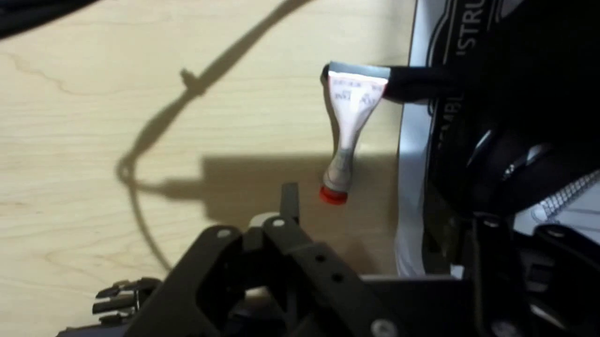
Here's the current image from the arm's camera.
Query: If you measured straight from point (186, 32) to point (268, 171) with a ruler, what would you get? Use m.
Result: About 0.090 meters.
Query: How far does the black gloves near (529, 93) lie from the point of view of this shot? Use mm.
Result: Roughly 158 millimeters.
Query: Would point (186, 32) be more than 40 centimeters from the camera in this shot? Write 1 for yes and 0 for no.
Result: 0
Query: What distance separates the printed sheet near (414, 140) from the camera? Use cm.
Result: Depth: 18.7 centimeters.
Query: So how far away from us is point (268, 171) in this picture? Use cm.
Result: About 21.1 centimeters from the camera.
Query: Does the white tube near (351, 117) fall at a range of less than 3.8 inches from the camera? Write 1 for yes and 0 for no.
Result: 0
